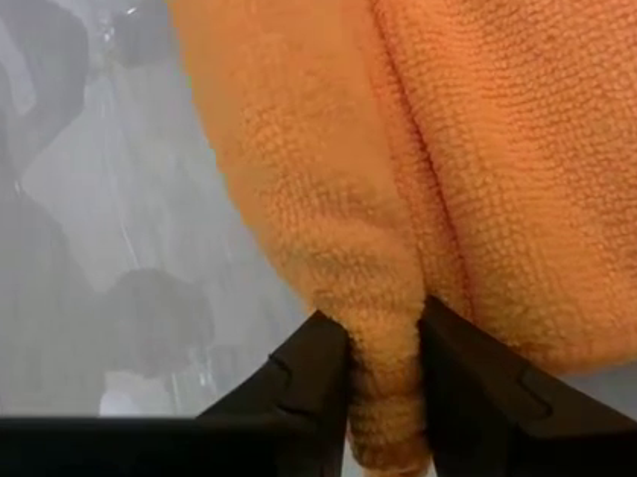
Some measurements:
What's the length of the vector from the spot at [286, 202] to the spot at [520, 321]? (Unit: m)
Approximately 0.049 meters
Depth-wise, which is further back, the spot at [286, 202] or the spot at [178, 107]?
The spot at [178, 107]
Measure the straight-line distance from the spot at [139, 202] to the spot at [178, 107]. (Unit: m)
Approximately 0.029 meters
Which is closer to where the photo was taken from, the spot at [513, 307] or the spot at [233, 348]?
The spot at [513, 307]
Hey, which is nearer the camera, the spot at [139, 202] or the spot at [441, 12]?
The spot at [441, 12]
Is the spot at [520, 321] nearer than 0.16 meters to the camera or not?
Yep
